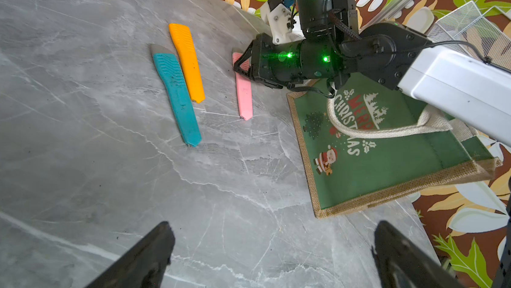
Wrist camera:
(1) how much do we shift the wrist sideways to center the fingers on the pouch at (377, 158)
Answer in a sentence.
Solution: With respect to the gripper tips, the lateral displacement of the pouch at (377, 158) is 15.8 cm right.
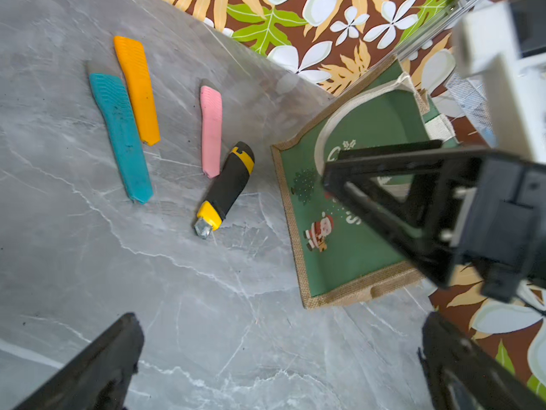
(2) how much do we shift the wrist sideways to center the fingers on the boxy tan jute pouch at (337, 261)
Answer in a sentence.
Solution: With respect to the gripper tips, the lateral displacement of the boxy tan jute pouch at (337, 261) is 7.6 cm right.
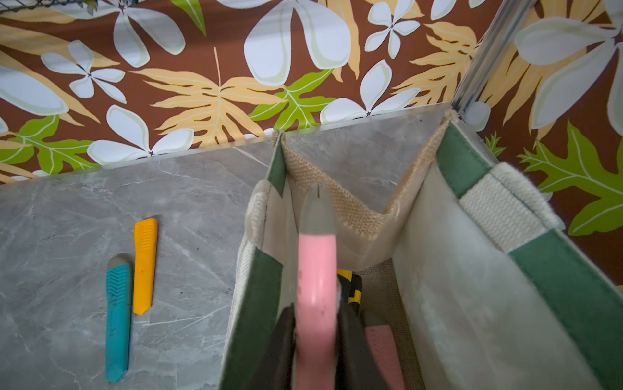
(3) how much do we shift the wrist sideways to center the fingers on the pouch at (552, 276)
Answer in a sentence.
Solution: With respect to the gripper tips, the lateral displacement of the pouch at (552, 276) is 12.3 cm right.
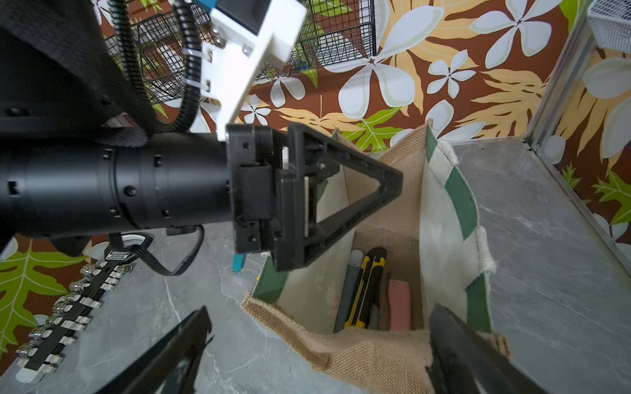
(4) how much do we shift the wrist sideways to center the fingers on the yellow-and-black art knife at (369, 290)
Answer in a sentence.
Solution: With respect to the gripper tips, the lateral displacement of the yellow-and-black art knife at (369, 290) is 8.8 cm right.
